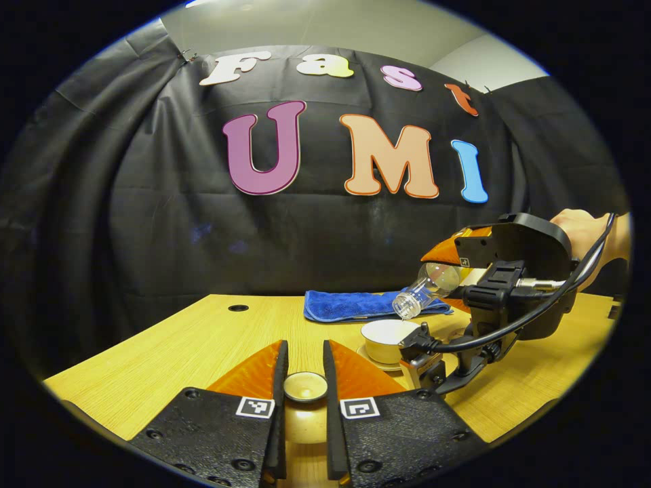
Query: I'm wondering how far the teacup lid at (306, 388) is from pixel (175, 316). I need it in mm. Leave out the unit.
Result: 431
Query: Is the folded blue towel at (359, 305) set back farther from the camera than the teacup lid at (306, 388)?
Result: yes
Query: How far is pixel (168, 164) located from the folded blue towel at (359, 305) in mm? Leave out the unit.
Result: 713
Query: Find the depth of pixel (213, 103). I need it in mm. Leave out the unit.
Result: 545
Query: Give me the range from the camera to pixel (344, 259). I need it in mm. Leave out the unit.
Result: 636
Query: What depth would a depth sensor at the camera report for pixel (168, 164) in mm? Leave out the unit.
Result: 508
Query: Quick one: depth of pixel (175, 316) in mm? Leave out the unit.
Result: 369
